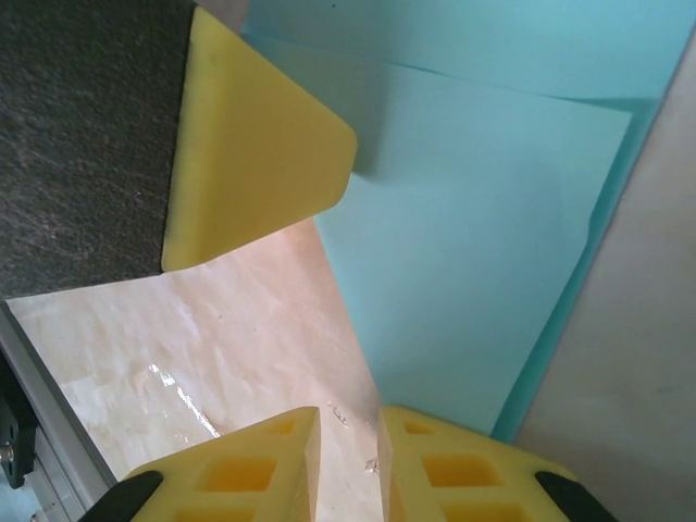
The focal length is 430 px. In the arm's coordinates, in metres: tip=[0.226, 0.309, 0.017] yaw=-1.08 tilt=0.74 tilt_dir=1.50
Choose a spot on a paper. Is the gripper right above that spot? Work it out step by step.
Paper: at (479, 239)
Spot straight below the gripper: (376, 412)
Offset right in the image ~ 0.024 m
Offset up in the image ~ 0.041 m
Image right, in the arm's axes = (cos(yaw), sin(yaw)) = (cos(-1.08), sin(-1.08)) = (0.471, -0.882)
Image up, in the arm's axes = (-sin(yaw), cos(yaw)) = (0.882, 0.471)
Move = offset right * image right + offset up * image up = 0.024 * (0.471, -0.882) + 0.041 * (0.882, 0.471) = (0.047, -0.002) m
New position = tip + move = (0.226, 0.309) + (0.047, -0.002) = (0.273, 0.307) m
Length of the move = sqrt(0.047**2 + (-0.002)**2) = 0.047 m
Lined up (within 0.02 m)? 0.047 >= 0.02, so no
